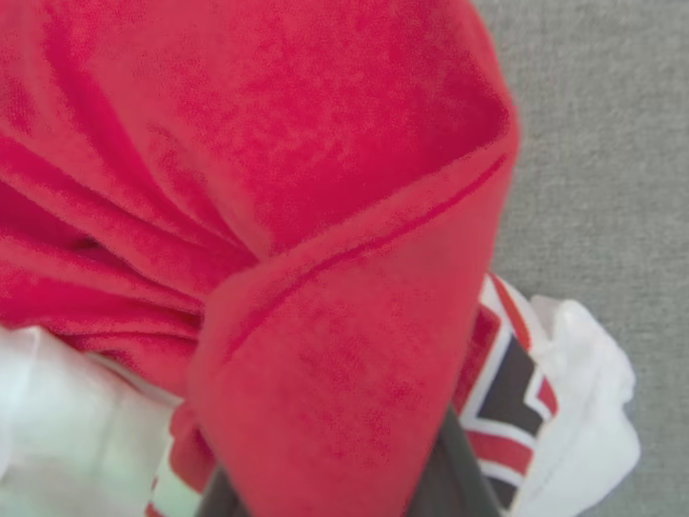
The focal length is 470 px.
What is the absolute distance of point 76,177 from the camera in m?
0.122

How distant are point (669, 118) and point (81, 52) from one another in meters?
0.155

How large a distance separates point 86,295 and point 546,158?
13.1cm

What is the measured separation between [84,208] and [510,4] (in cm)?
12.6

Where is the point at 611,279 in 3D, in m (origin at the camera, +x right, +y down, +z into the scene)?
(0.070, 0.005, 0.123)

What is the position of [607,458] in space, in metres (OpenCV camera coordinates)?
(0.058, 0.044, 0.104)

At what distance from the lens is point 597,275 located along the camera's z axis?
124 mm

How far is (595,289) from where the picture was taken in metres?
0.124

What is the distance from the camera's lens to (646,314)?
123 millimetres

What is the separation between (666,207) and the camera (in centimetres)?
12.0

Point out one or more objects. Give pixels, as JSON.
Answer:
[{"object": "garment", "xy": [216, 160]}]

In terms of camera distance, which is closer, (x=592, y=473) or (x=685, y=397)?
(x=592, y=473)

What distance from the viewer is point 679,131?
4.63 inches

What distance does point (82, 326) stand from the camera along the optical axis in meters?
0.127

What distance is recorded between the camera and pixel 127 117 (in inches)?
4.59

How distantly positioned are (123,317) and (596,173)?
0.436 ft
